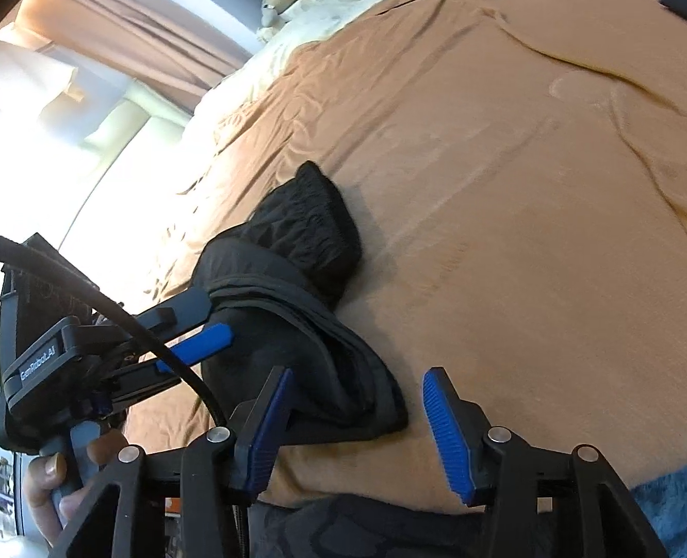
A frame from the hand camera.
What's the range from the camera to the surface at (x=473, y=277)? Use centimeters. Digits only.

16.9

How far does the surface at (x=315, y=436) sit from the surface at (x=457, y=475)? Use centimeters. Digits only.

10.8

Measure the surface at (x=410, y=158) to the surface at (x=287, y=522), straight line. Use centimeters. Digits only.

27.5

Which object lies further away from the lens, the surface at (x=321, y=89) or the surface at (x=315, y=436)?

surface at (x=321, y=89)

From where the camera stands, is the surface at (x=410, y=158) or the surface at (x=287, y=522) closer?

surface at (x=287, y=522)

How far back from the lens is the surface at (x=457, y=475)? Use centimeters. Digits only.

7.1

